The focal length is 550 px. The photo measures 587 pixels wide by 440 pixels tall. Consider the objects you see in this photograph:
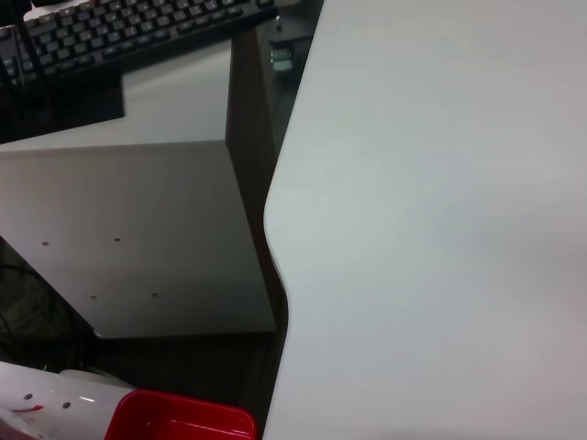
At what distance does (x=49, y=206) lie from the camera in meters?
0.636

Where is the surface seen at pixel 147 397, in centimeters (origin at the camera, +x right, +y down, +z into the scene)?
(-17.4, 19.9, 64.0)

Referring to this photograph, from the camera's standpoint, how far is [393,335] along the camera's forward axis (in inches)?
8.34

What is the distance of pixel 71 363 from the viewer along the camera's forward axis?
3.113 feet

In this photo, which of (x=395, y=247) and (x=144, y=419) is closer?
(x=395, y=247)

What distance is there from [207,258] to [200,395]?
0.309 meters

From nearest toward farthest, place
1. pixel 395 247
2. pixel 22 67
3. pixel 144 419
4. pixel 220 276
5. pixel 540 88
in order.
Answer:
pixel 395 247 → pixel 540 88 → pixel 22 67 → pixel 144 419 → pixel 220 276

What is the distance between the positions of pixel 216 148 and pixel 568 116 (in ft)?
1.182

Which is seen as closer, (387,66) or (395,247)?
(395,247)

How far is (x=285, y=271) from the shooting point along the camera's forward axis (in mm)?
232

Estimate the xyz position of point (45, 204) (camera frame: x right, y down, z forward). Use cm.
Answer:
(-28.6, -2.1, 63.3)

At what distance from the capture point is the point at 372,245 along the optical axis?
9.21 inches

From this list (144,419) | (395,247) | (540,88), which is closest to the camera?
(395,247)

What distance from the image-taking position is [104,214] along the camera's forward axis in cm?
64.8

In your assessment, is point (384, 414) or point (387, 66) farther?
point (387, 66)

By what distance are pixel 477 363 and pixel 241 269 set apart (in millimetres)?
576

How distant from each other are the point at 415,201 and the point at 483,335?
6.5 cm

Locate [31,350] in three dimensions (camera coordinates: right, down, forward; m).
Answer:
(-0.443, 0.211, 0.930)

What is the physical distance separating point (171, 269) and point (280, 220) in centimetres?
54.4

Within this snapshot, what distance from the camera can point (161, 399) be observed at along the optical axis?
2.104 feet

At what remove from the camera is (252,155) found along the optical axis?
715mm

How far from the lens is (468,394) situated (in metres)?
0.198

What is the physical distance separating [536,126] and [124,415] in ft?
1.781
